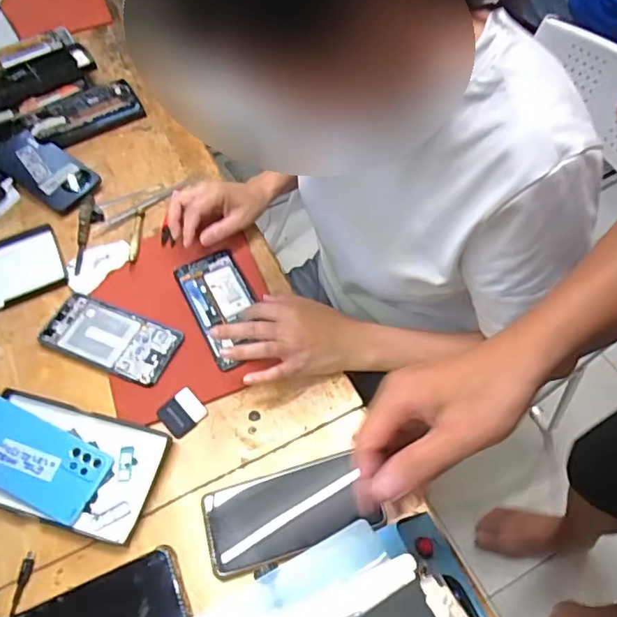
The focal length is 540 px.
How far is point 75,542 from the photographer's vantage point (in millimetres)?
511

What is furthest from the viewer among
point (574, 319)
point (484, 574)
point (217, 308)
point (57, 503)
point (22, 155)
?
point (484, 574)

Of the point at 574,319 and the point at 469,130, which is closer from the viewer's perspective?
the point at 574,319

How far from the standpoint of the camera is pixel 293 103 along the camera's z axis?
1.617ft

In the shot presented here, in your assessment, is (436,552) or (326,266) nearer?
(436,552)

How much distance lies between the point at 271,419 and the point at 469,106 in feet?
1.172

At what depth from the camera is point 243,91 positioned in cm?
47.1

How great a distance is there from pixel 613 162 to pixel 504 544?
2.540ft

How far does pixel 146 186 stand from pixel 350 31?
40.0cm

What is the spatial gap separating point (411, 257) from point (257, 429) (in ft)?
0.782

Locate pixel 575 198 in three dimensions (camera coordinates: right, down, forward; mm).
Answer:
(223, -92, 445)

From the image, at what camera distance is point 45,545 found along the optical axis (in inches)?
20.06

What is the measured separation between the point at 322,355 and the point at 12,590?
1.159 feet

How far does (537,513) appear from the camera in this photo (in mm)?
1106

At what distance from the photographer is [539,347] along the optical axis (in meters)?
0.332

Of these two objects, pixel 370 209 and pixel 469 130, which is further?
pixel 370 209

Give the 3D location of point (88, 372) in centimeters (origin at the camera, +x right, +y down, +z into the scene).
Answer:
(-23.9, 6.9, 59.5)

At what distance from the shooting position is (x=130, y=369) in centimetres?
59.5

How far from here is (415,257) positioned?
1.756ft

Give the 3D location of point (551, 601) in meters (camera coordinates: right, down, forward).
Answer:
(0.483, 0.583, 1.066)

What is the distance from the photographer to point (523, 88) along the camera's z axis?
0.428 metres

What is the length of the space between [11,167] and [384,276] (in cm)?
53.3

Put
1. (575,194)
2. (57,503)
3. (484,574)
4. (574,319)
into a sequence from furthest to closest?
(484,574) > (57,503) > (575,194) > (574,319)
